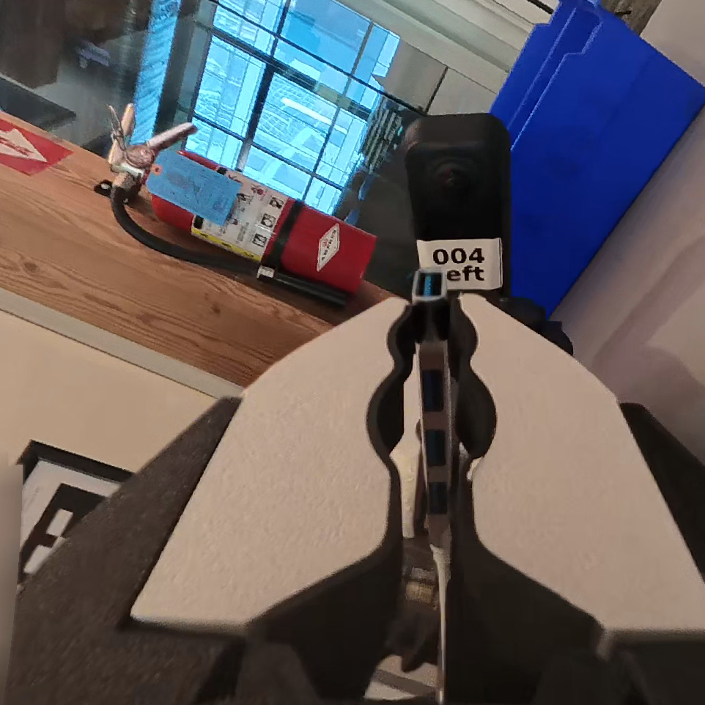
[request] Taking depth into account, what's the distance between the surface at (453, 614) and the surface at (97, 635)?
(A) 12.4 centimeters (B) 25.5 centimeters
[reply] A
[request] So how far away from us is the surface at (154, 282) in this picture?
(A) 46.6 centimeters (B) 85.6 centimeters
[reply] B
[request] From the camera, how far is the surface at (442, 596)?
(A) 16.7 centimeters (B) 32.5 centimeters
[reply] A
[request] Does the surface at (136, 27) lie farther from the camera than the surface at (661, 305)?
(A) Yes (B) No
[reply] A
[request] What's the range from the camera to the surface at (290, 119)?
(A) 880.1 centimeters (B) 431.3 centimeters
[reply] B
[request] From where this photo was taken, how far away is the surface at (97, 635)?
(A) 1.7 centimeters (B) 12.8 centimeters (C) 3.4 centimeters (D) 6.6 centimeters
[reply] D
